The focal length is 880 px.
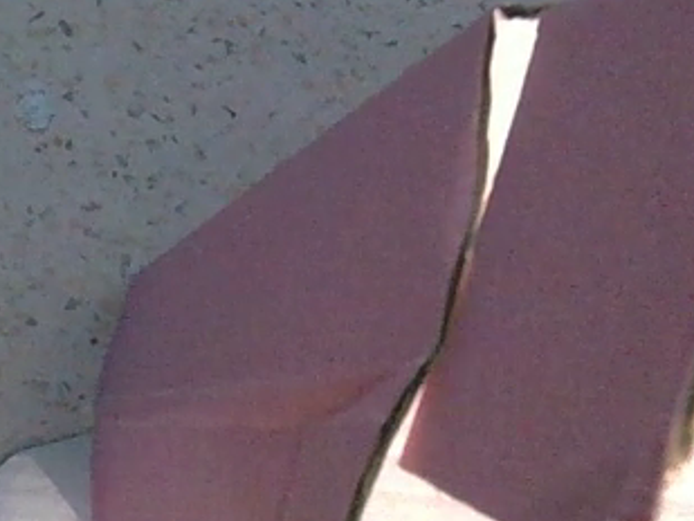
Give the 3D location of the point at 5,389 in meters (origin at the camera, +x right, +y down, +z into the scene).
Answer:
(-0.067, 0.025, 0.164)

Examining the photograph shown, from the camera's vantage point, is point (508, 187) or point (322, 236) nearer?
point (508, 187)

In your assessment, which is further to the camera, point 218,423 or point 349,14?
point 349,14

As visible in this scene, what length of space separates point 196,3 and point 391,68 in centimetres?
5.0

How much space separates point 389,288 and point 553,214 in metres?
0.018

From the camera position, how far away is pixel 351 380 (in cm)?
7.6

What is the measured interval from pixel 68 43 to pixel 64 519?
0.322ft

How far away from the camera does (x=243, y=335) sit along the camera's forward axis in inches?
4.04

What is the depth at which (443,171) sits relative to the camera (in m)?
0.071

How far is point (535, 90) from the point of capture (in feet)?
0.210

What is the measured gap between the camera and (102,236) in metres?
0.178

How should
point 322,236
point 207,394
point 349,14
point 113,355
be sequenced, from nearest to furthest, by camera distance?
point 322,236
point 207,394
point 113,355
point 349,14

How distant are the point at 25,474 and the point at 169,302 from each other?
5.4 cm

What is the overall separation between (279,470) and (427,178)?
0.033 m

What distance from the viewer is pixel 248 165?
19.6cm

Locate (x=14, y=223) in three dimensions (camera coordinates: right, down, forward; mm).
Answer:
(-67, -7, 171)

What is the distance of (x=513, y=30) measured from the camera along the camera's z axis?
6.5 cm

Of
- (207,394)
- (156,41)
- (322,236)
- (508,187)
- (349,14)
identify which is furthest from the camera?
(349,14)

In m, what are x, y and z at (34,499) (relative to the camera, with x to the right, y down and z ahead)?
(-0.061, 0.046, 0.163)

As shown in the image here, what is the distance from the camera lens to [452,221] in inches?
2.68

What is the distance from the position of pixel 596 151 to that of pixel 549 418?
0.017 m

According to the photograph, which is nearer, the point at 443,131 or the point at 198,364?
the point at 443,131

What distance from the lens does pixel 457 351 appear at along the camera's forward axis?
2.60 inches
